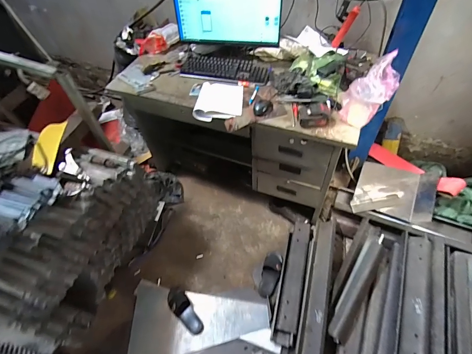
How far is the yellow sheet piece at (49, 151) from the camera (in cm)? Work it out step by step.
Edges: (65, 120), (48, 175)
Real size ≈ 23.5 cm
Size in pixels = √((65 − 48)² + (175 − 120)²) = 58 px
Focal length ≈ 290 px
Distance from the camera = focal length × real size / size in pixels = 290 × 23.5 / 58 = 117.5 cm
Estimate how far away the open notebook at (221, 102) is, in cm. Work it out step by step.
Edges: (194, 105), (242, 105)
Real size ≈ 21.6 cm
Size in pixels = 242 − 194 = 48 px
Distance from the camera = focal length × real size / size in pixels = 290 × 21.6 / 48 = 130.5 cm
